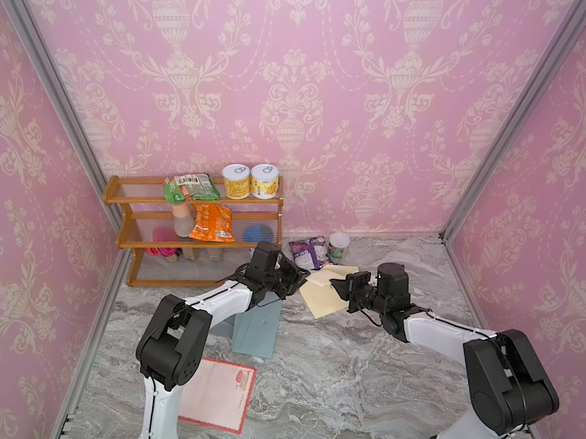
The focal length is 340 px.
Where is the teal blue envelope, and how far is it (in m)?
(255, 332), 0.977 m
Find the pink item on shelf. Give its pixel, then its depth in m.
(160, 234), 1.053 m
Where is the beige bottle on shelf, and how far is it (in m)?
(184, 222), 0.986 m
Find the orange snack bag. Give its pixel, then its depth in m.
(212, 223), 0.999 m
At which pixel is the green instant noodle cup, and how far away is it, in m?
(338, 242), 1.121 m
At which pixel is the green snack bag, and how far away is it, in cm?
(178, 190), 88.3 cm
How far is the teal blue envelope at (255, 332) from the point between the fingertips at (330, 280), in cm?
26.7
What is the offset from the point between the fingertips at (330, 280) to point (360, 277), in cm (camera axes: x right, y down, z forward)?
5.9, -1.1, -8.8
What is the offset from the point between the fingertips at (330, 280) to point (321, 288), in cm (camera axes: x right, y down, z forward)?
-0.2, 3.3, 14.5
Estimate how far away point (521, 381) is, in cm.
49.1
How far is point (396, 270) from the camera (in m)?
0.738
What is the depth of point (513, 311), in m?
0.944
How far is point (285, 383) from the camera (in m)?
0.890
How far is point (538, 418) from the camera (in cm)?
48.2
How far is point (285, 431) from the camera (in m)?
0.814
